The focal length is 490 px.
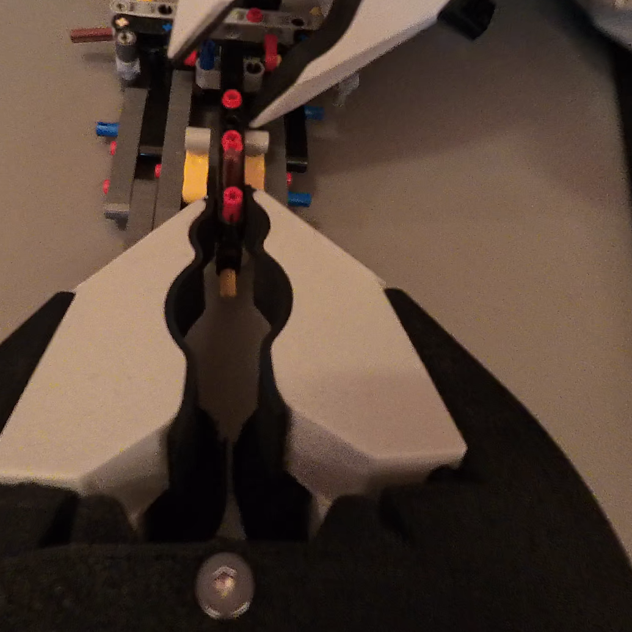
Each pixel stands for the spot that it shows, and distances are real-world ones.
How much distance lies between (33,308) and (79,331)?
0.07 metres

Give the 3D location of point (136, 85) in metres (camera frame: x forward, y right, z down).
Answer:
(0.160, -0.065, -0.084)

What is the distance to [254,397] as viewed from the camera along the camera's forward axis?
161 millimetres

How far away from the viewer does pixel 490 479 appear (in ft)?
0.24

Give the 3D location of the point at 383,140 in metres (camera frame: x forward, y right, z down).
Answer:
(0.214, 0.029, -0.078)

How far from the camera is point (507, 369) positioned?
0.673 feet

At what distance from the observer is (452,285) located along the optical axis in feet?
0.68

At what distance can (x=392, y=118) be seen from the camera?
22.0 cm

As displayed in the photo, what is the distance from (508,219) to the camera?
0.751ft

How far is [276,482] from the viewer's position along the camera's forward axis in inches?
6.16

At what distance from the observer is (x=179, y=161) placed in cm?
14.9

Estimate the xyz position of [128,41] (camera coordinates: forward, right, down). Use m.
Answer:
(0.147, -0.063, -0.093)

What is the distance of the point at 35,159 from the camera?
0.489 feet
